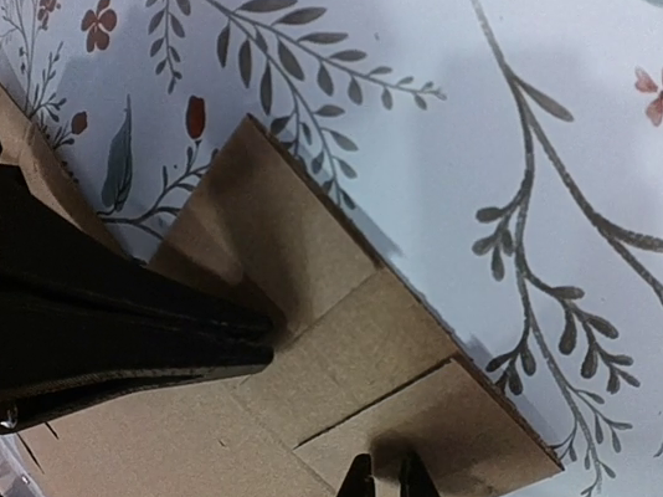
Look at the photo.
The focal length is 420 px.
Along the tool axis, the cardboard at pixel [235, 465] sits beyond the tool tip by 1.5 centimetres.
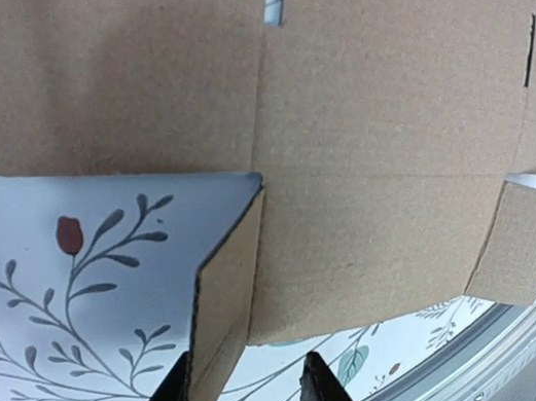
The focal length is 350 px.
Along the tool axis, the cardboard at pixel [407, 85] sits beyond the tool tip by 3.2 centimetres.
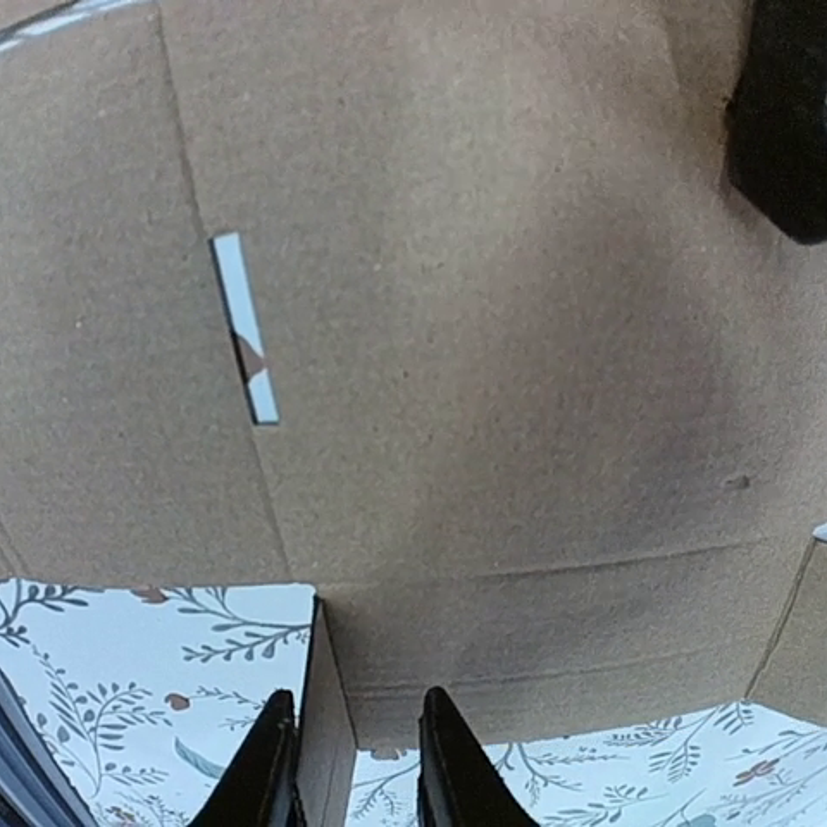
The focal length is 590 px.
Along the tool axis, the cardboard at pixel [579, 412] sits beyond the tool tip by 1.5 centimetres.
